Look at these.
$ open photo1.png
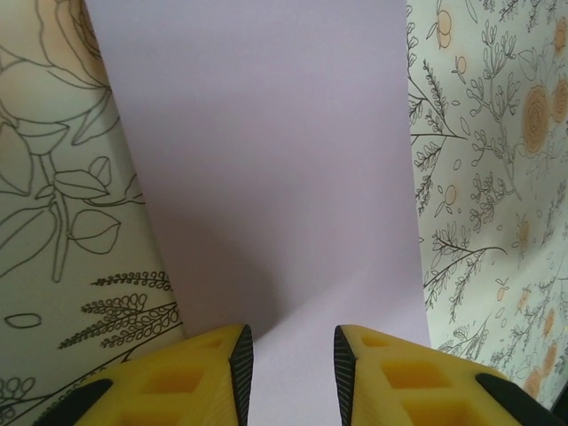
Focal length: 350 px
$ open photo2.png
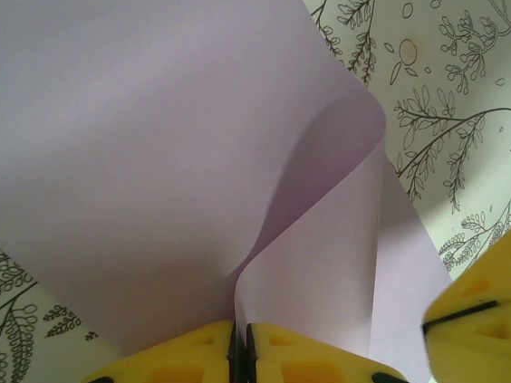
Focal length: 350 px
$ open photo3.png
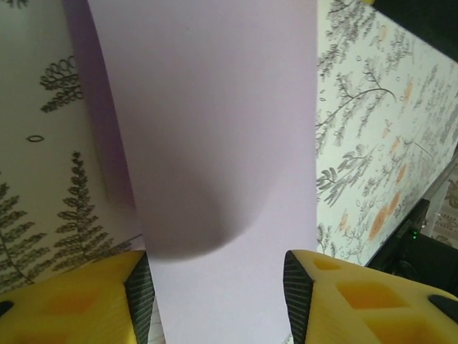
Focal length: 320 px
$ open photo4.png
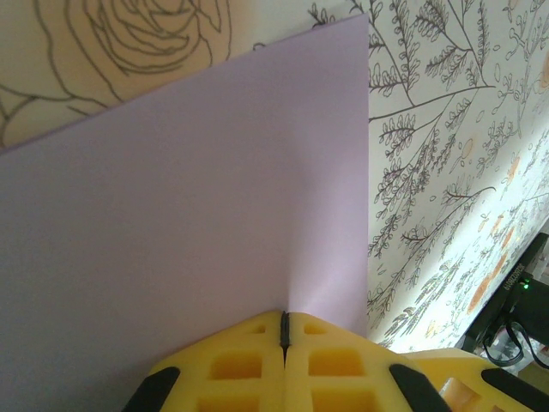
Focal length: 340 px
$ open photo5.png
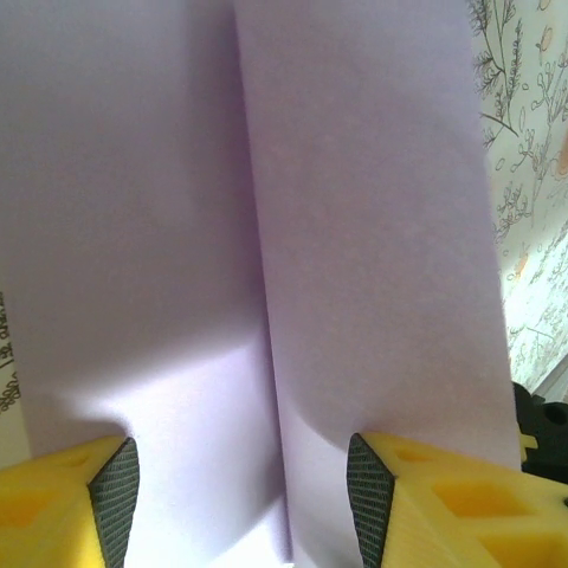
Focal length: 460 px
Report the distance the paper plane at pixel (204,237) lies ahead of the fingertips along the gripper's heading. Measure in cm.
1.1 centimeters
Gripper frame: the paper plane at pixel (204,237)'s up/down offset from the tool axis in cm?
4.2 centimeters up
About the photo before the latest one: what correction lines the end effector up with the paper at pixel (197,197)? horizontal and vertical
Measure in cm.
1.6 centimeters to the left, 4.7 centimeters up
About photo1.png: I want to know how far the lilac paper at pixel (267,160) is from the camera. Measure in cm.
9.2 centimeters
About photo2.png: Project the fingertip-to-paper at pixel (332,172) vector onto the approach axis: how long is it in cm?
3.3 centimeters
